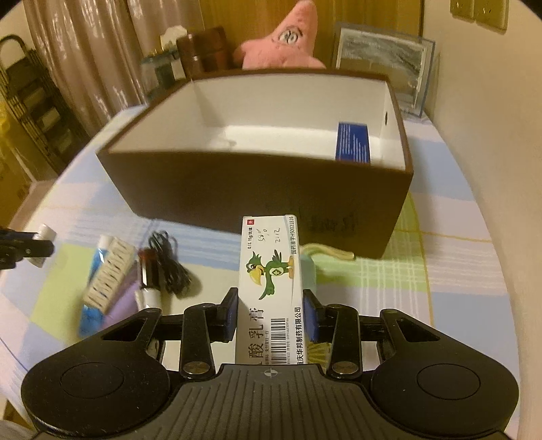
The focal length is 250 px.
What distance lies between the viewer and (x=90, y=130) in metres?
1.704

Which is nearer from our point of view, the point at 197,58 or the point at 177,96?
the point at 177,96

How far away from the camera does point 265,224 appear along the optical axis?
6.37 inches

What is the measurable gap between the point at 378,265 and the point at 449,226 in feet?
0.403

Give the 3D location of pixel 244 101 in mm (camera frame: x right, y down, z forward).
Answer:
(-47, -237, 407)

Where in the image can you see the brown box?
(257, 183)

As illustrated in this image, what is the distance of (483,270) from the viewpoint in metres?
0.222

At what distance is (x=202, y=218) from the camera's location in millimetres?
292

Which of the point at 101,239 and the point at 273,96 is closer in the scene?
the point at 101,239

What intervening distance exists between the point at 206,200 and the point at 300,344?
18.8 centimetres

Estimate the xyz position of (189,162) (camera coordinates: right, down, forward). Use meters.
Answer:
(-0.074, -0.067, 0.218)

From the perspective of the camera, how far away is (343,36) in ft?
1.332

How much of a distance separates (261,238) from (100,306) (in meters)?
0.195

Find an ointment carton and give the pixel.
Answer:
[271, 288]

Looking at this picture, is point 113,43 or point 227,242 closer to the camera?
point 227,242

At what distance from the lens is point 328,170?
18.3 cm

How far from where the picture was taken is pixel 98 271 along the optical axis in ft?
0.752

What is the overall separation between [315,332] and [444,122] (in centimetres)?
49.6

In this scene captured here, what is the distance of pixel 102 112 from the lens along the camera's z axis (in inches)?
60.35
